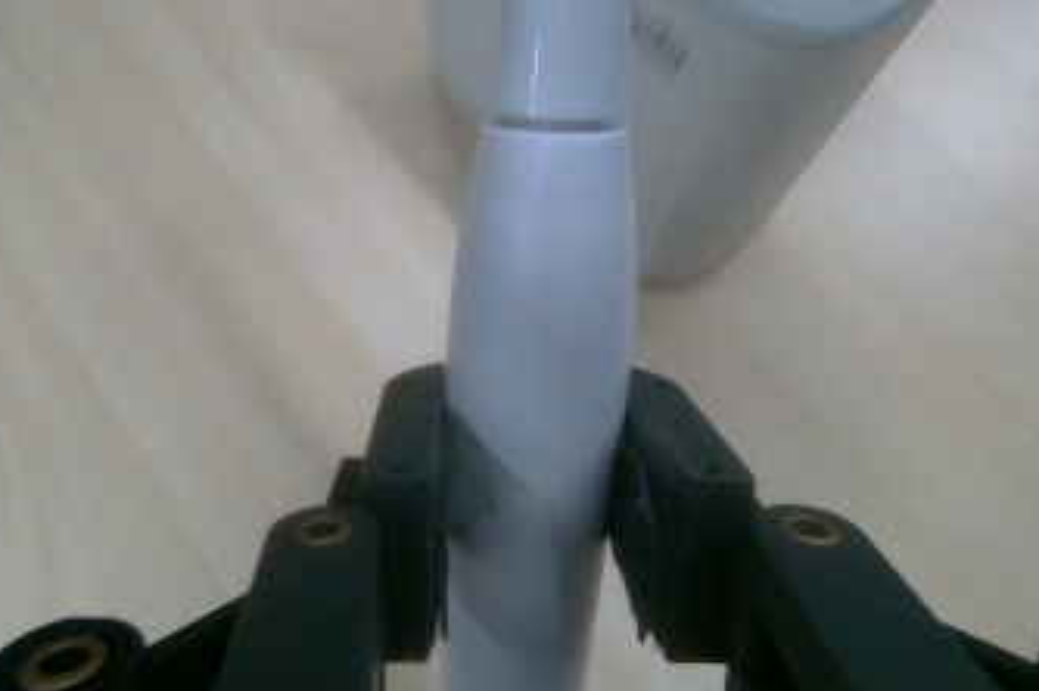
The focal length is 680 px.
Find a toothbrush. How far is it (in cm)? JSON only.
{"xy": [539, 359], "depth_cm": 8.2}
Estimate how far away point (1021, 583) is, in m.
0.207
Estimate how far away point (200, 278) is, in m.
0.244
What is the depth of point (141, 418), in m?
0.224
